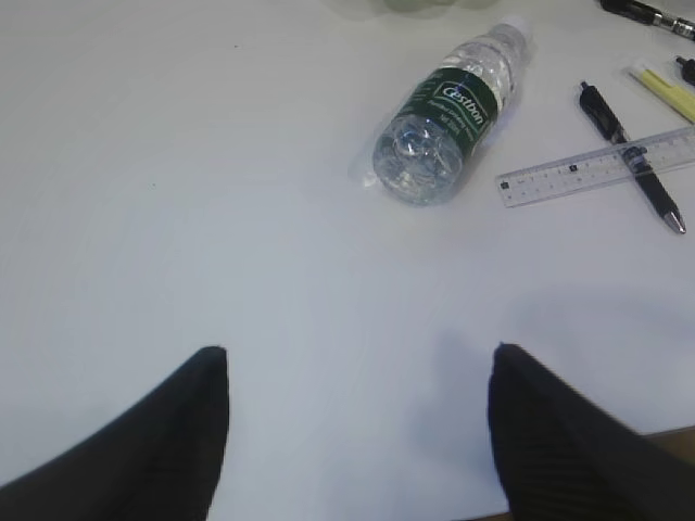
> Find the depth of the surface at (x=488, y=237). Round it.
It's about 0.37 metres away.
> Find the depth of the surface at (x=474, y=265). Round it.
It's about 0.36 metres away.
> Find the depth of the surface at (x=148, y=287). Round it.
It's about 0.37 metres away.
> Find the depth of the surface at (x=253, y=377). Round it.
It's about 0.34 metres away.
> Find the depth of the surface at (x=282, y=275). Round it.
It's about 0.37 metres away.
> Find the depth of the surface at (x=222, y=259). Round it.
It's about 0.38 metres away.
